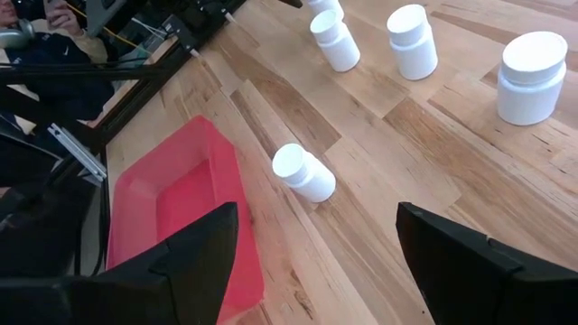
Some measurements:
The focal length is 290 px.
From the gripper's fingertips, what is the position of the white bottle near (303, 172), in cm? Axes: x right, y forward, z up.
-0.1, 16.7, 0.9
